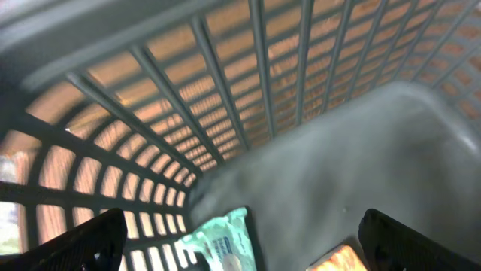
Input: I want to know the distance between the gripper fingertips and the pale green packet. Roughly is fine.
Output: around 18 centimeters
